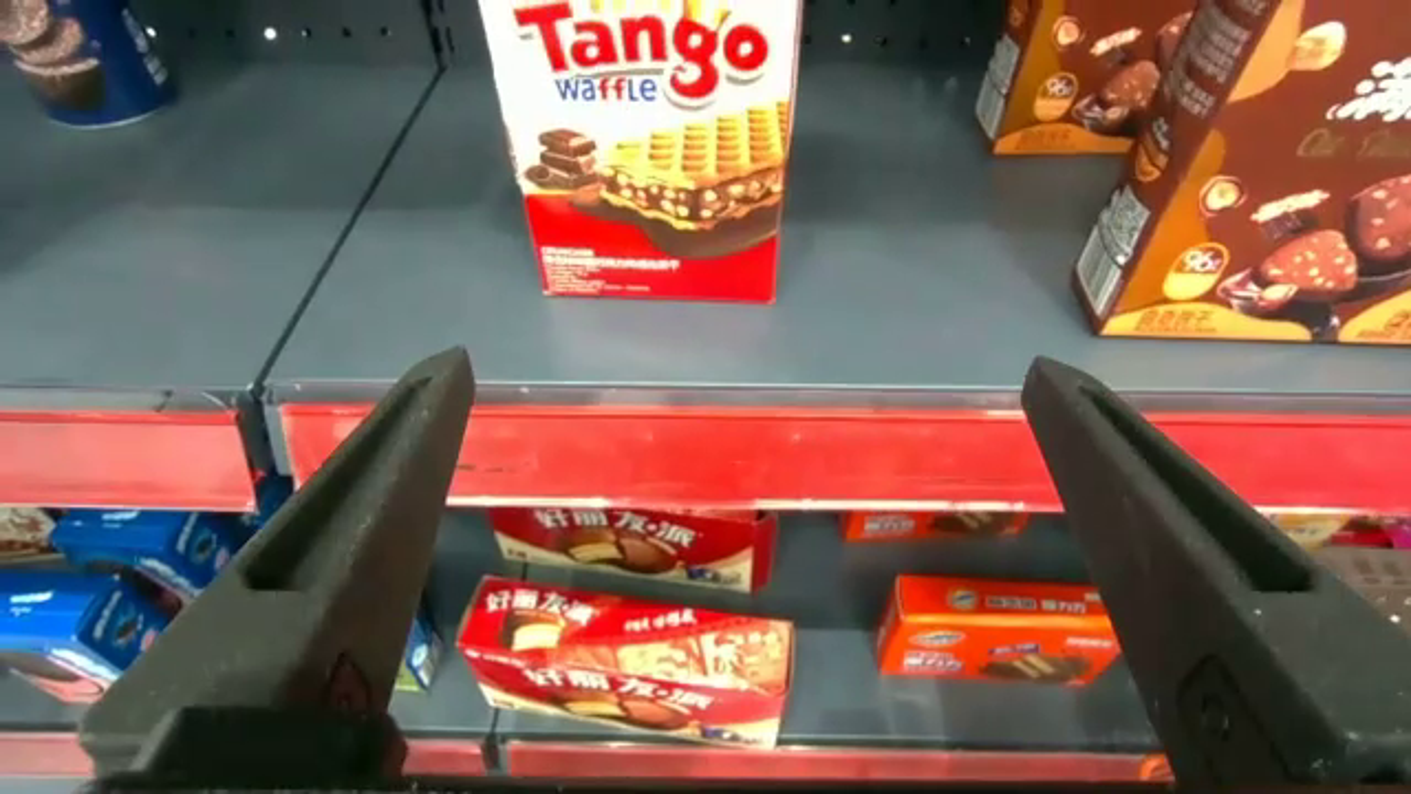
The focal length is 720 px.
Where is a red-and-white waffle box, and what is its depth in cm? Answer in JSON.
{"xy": [702, 548], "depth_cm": 64.8}
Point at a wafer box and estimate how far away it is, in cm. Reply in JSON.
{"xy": [993, 629], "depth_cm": 58.7}
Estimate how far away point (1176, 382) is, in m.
0.288
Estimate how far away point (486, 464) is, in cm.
29.8
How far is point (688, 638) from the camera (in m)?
0.546
